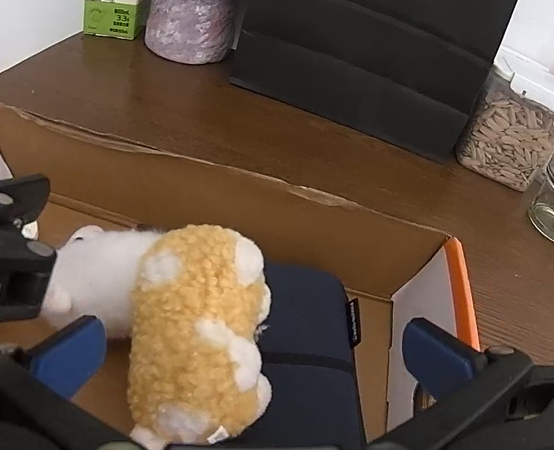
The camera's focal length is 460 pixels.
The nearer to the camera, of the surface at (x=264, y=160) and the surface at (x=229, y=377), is the surface at (x=229, y=377).
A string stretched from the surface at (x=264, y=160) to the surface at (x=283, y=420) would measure 25.2 cm.
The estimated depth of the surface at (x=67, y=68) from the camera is 44.8 cm.
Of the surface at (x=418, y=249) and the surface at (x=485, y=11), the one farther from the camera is the surface at (x=485, y=11).
